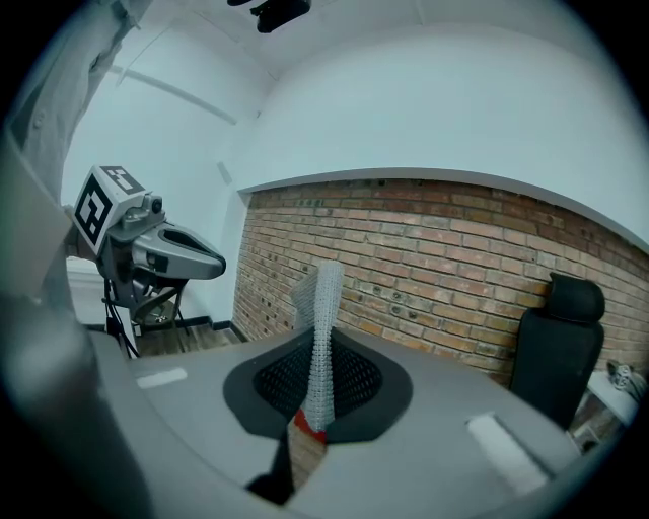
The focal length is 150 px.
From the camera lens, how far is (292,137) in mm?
898

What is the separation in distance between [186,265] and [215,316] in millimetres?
1683

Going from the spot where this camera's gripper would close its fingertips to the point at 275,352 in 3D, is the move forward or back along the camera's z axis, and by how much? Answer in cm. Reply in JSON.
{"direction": "back", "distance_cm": 3.8}

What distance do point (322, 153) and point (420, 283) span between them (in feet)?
2.624

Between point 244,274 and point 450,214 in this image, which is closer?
point 450,214

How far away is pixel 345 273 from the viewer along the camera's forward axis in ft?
2.553

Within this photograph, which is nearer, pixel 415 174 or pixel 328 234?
pixel 415 174

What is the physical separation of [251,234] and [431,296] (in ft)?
4.550

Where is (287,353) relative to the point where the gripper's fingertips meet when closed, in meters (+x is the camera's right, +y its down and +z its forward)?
(-0.012, -0.002, -0.037)

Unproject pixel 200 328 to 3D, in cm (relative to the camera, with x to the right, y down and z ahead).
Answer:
(-128.4, 76.9, 122.8)

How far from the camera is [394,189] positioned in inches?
26.21

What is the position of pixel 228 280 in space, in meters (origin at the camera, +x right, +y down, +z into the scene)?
(-0.969, 0.260, 1.385)

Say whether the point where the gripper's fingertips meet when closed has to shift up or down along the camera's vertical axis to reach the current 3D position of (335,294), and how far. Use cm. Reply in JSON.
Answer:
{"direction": "up", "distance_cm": 2.5}

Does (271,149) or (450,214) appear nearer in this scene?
(450,214)

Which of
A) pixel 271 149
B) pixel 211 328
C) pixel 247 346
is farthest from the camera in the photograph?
pixel 211 328

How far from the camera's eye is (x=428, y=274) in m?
0.566

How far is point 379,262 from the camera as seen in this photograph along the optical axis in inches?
27.07

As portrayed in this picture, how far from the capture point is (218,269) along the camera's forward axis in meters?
0.155

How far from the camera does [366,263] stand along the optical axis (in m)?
0.722

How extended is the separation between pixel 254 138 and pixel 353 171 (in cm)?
129.3

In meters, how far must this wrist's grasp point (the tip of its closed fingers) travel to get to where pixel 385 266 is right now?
0.632

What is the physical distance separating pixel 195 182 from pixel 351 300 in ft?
5.194

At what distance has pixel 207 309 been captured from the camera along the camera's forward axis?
131.7 cm

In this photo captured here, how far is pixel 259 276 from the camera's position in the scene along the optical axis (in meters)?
1.193

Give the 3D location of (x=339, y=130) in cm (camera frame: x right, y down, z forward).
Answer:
(7.9, -67.5, 69.3)

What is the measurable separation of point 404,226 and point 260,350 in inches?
28.06

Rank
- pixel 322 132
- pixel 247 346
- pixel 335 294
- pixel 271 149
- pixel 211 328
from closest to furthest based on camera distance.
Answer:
pixel 247 346 → pixel 335 294 → pixel 322 132 → pixel 271 149 → pixel 211 328
